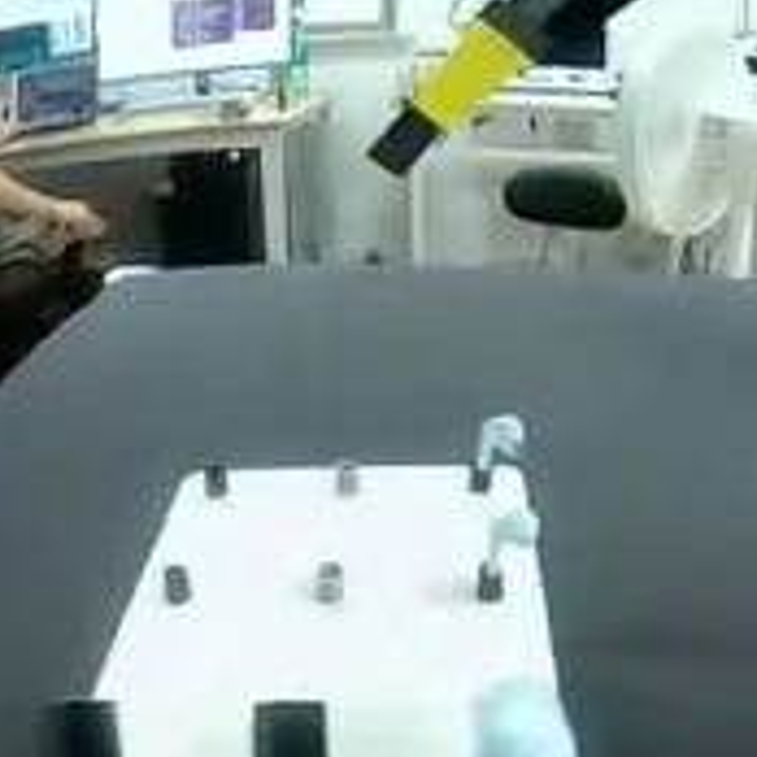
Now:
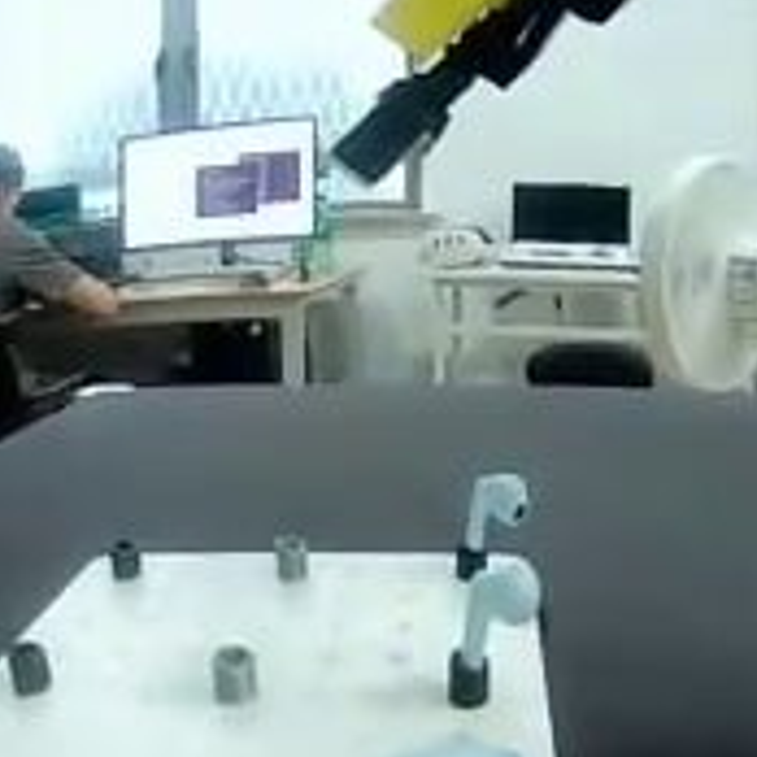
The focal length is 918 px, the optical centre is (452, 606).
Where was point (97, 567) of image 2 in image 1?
[192, 487]
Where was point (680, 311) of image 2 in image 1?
[652, 164]
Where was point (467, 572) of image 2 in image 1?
[479, 486]
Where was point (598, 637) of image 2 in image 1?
[581, 540]
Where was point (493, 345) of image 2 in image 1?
[470, 168]
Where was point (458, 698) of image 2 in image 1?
[483, 595]
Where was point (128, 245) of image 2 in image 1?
[102, 78]
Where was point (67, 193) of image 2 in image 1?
[38, 30]
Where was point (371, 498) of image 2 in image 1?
[393, 408]
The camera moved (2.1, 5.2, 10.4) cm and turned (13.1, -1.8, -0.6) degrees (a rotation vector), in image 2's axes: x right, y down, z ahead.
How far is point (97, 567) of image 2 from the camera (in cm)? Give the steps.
Same point in image 1: (192, 487)
Lens distortion: too large to triangulate
Depth ≈ 31.4 cm
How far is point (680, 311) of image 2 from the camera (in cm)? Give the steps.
Same point in image 1: (652, 164)
Lens distortion: too large to triangulate
Depth ≈ 110.2 cm
